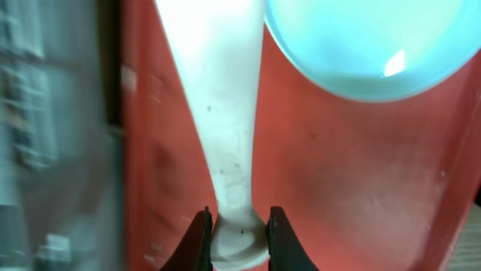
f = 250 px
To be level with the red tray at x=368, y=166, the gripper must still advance 4.4 in.
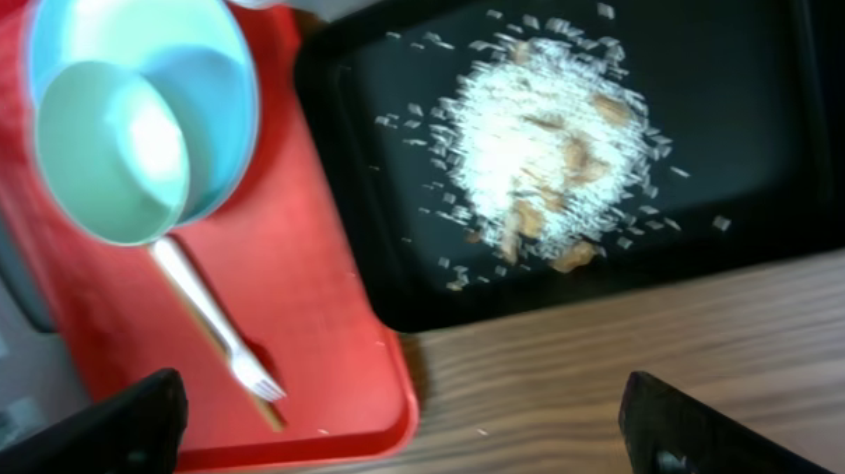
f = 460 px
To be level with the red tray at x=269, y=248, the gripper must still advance 8.8 in.
